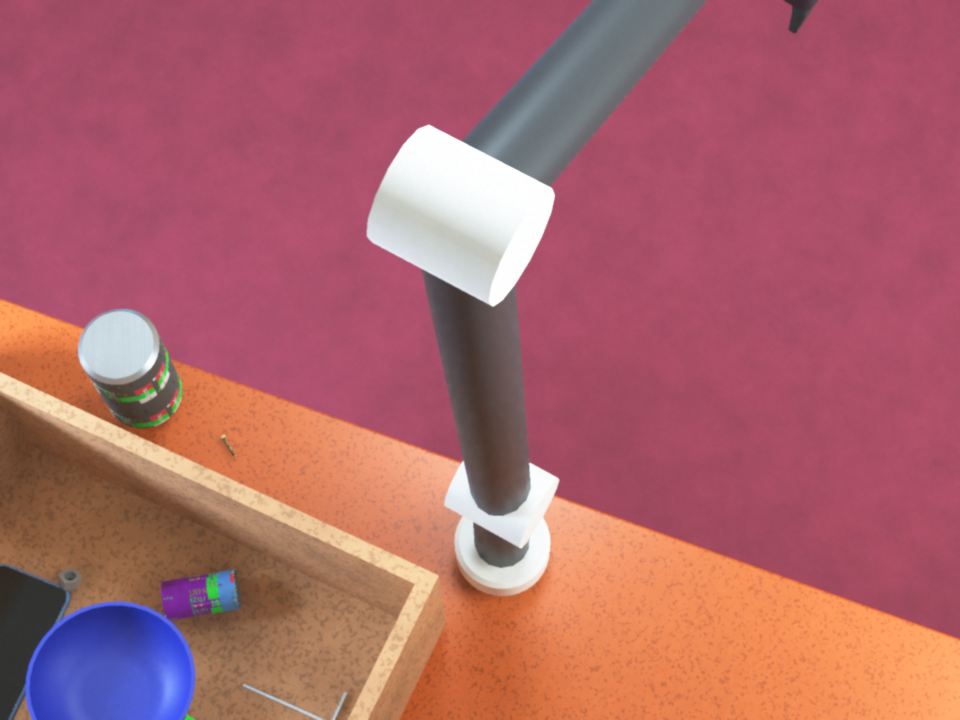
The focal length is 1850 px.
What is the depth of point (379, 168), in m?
2.470
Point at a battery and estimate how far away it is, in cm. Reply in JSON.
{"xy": [201, 595], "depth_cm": 151.5}
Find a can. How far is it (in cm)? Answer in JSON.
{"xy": [130, 368], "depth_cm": 149.2}
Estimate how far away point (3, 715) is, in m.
1.508
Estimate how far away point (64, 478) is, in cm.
158.5
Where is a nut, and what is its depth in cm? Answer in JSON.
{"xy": [70, 575], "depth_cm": 155.0}
